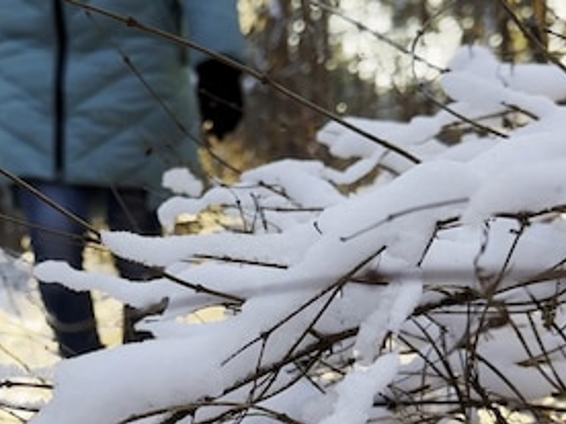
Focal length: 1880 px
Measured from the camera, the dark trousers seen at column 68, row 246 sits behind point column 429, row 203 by 1.73 metres.
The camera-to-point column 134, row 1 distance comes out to 4.43 metres.
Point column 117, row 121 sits 4.48 metres from the camera.
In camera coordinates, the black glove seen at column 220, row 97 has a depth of 4.29 metres.
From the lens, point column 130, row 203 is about 4.57 metres away.
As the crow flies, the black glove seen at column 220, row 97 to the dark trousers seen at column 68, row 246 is 0.50 metres.
